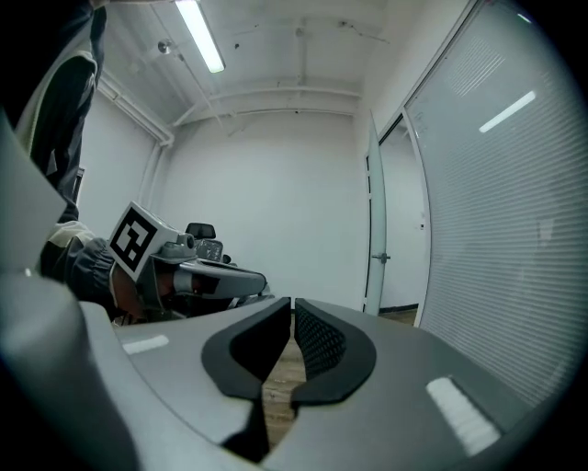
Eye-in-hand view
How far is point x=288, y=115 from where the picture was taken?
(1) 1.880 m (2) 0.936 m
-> (1) 1.880 m
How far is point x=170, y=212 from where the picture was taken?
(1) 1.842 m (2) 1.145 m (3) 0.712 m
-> (1) 1.842 m
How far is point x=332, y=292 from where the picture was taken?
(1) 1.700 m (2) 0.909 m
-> (1) 1.700 m
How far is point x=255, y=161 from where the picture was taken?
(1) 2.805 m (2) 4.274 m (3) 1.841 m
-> (3) 1.841 m
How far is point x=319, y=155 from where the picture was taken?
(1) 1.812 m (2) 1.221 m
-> (1) 1.812 m
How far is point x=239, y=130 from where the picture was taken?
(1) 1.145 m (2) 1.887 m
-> (2) 1.887 m
